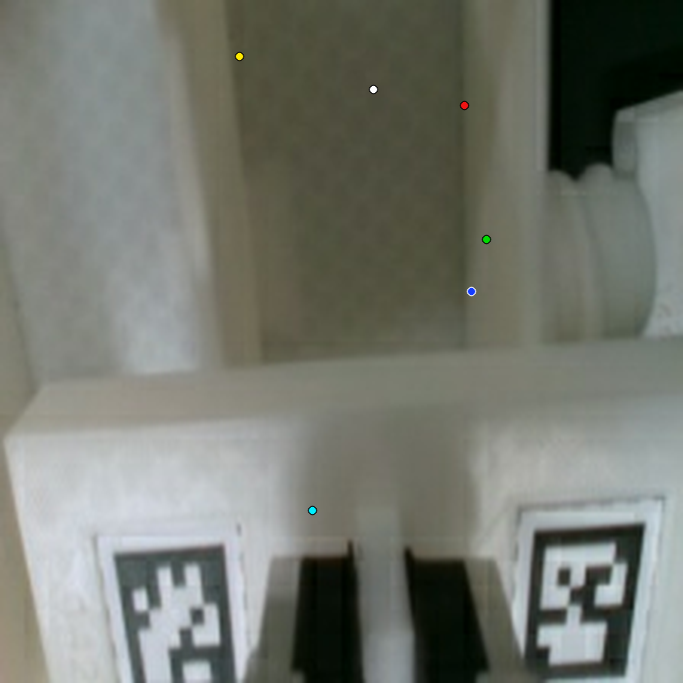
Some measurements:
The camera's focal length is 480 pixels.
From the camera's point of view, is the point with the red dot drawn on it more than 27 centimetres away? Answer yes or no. No.
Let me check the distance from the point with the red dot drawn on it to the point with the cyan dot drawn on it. 7.9 centimetres.
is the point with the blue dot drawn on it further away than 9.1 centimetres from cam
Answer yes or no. Yes.
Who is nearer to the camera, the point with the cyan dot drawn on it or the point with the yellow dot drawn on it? The point with the cyan dot drawn on it.
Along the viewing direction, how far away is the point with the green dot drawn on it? 12.8 centimetres.
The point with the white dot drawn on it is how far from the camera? 12.4 centimetres.
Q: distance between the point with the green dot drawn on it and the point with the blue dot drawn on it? 1.1 centimetres.
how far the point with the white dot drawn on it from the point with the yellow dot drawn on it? 3.4 centimetres.
